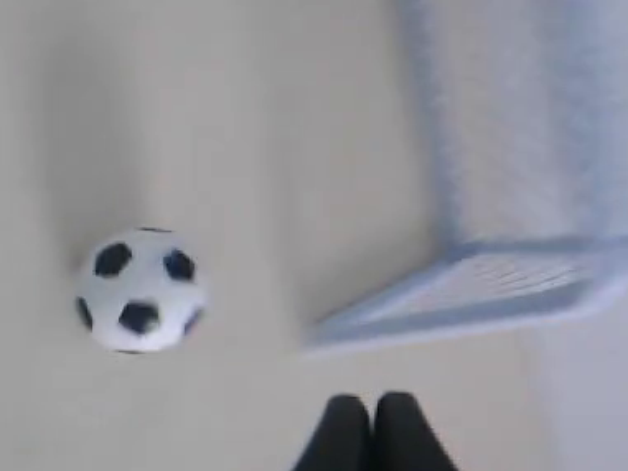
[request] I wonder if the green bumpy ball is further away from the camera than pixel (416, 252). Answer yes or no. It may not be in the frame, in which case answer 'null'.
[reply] null
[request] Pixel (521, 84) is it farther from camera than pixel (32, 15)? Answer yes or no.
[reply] yes
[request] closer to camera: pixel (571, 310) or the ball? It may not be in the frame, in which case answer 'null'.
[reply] Pixel (571, 310) is in front.
